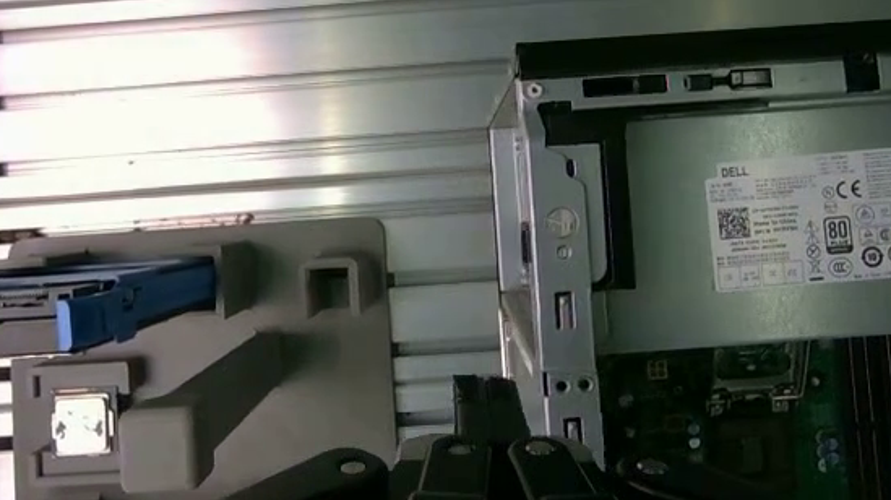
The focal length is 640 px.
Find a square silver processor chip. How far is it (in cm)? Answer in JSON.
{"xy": [81, 416], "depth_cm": 34.7}
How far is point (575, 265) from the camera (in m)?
0.196
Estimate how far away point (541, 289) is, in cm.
19.6
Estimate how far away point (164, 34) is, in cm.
37.9
